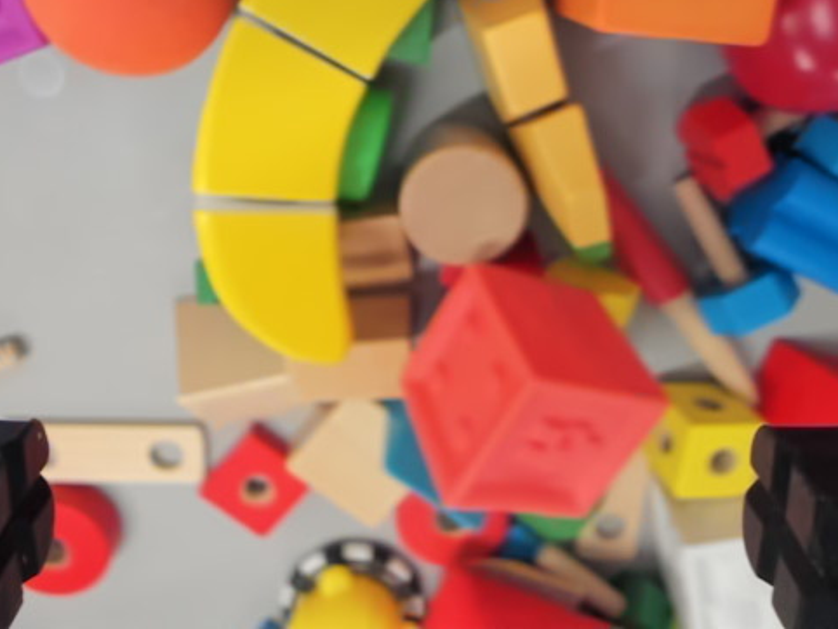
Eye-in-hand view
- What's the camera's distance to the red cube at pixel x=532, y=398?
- 25.0 centimeters
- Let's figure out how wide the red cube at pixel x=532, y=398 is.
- 7.6 centimeters
